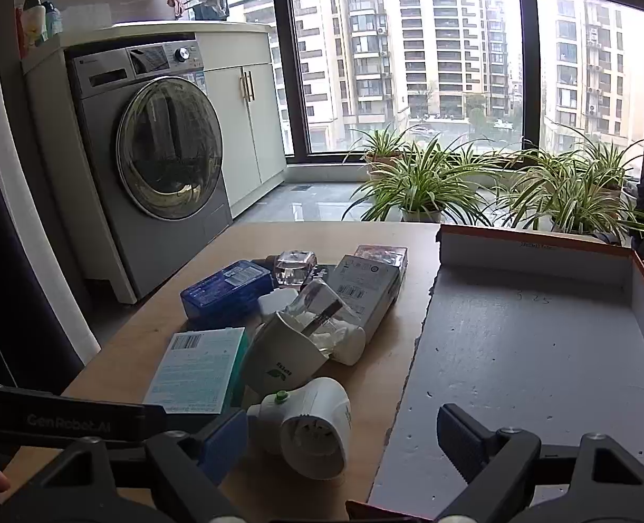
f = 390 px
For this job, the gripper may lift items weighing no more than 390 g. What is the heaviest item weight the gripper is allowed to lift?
390 g

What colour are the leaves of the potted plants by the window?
Green

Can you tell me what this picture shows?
A pile of small boxes and containers sits on a wooden table beside a shallow open tray, with black grippers in front and a washing machine, potted plants and tall buildings behind.

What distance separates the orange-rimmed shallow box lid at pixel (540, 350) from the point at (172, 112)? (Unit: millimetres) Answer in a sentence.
The actual distance between the orange-rimmed shallow box lid at pixel (540, 350) and the point at (172, 112) is close to 1267 mm.

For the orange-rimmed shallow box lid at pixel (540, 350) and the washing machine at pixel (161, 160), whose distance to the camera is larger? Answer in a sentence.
Comparing the washing machine at pixel (161, 160) and the orange-rimmed shallow box lid at pixel (540, 350), the more distant object is the washing machine.

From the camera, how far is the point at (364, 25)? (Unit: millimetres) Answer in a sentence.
From the viewpoint of this photo, the point at (364, 25) is 1692 mm away.

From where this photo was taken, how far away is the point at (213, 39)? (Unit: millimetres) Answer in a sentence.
The point at (213, 39) is at a depth of 1375 mm.

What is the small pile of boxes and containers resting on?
A wooden table

